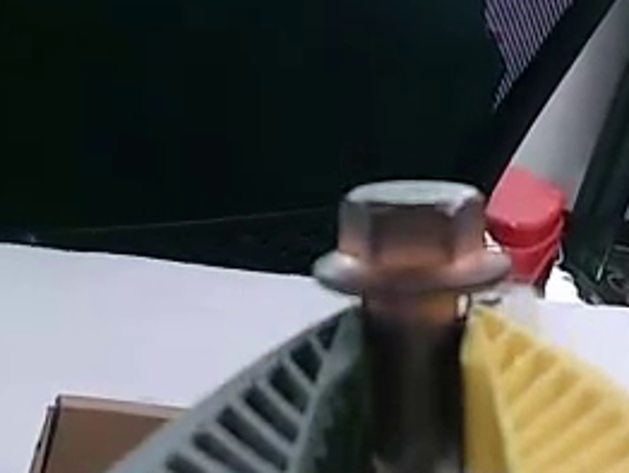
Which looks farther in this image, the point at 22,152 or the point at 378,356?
the point at 22,152

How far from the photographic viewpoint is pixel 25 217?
0.676 m

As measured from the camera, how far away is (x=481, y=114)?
0.673m

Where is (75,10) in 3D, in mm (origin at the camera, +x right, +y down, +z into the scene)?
(-127, -121, 590)

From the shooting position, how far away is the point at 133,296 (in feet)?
1.494

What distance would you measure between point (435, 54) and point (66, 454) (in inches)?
15.08

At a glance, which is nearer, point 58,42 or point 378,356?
point 378,356

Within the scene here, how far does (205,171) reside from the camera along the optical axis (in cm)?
66.8

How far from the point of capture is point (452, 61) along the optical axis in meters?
0.633

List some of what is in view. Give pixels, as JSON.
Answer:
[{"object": "bolt", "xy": [409, 241]}]

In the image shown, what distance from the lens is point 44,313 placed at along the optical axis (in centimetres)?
43.1

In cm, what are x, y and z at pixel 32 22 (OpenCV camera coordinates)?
(-15.0, -11.5, 59.5)

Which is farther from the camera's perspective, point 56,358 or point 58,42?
point 58,42

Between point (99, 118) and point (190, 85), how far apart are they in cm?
5.6

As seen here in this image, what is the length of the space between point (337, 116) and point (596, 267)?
1305 mm

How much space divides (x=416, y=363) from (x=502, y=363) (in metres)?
0.010

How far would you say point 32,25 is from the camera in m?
0.596

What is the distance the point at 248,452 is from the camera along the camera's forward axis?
103 millimetres
